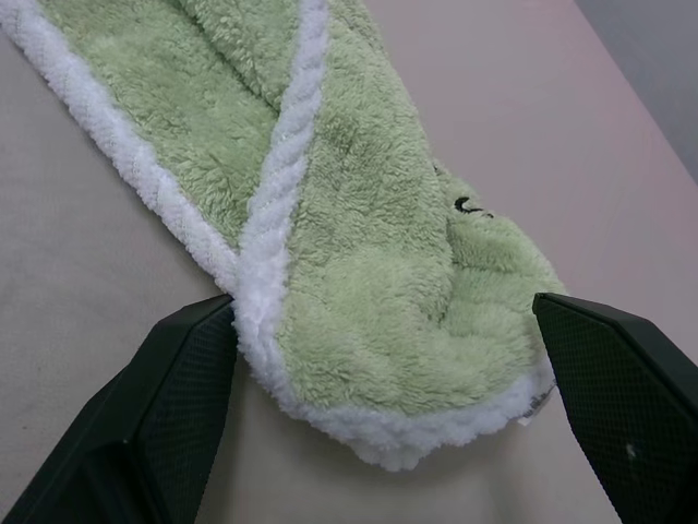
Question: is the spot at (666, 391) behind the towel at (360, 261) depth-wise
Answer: no

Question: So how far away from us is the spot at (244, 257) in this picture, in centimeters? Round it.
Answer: roughly 10 centimeters

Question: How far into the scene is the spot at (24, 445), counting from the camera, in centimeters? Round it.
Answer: roughly 8 centimeters

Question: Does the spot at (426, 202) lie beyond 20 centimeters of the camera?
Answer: no

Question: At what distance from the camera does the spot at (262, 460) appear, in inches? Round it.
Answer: roughly 4 inches

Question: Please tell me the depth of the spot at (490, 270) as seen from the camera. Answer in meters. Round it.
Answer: roughly 0.11 meters

